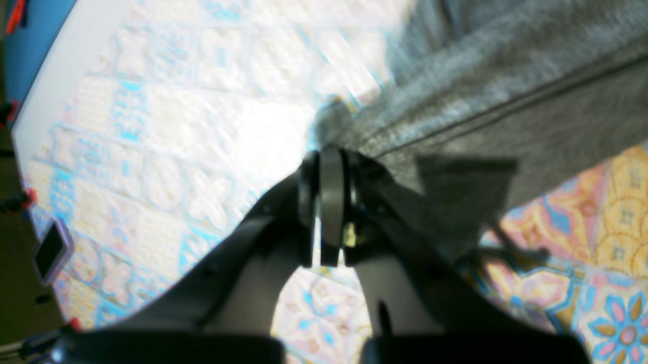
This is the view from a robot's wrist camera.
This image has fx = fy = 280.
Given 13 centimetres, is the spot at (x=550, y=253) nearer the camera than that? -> no
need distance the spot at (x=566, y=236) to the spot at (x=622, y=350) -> 8.5 centimetres
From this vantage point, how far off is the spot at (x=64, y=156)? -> 54.6 centimetres
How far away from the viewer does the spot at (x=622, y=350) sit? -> 18.5 centimetres
